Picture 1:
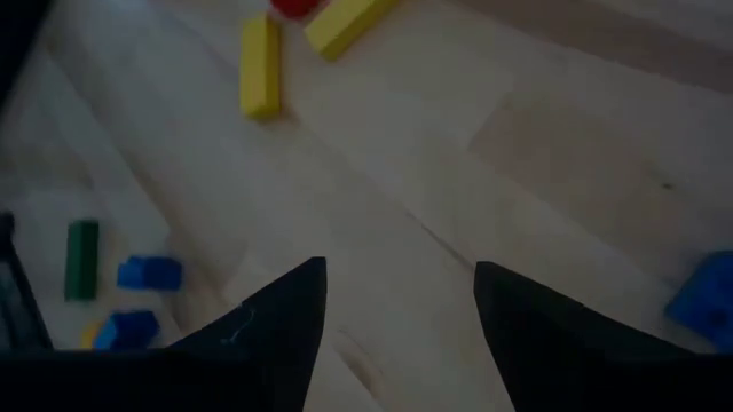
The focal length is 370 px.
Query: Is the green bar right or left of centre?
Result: Left
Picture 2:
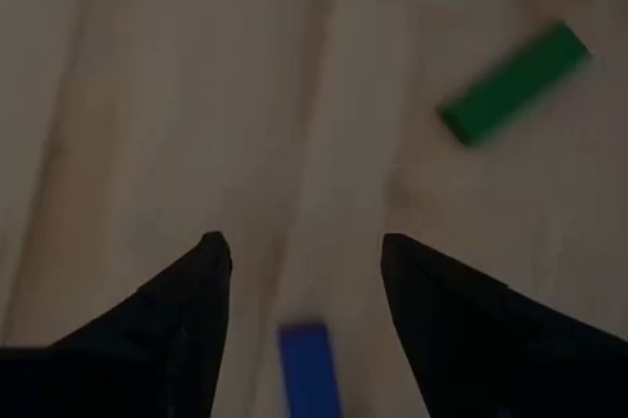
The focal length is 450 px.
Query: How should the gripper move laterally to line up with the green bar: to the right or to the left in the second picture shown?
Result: Right
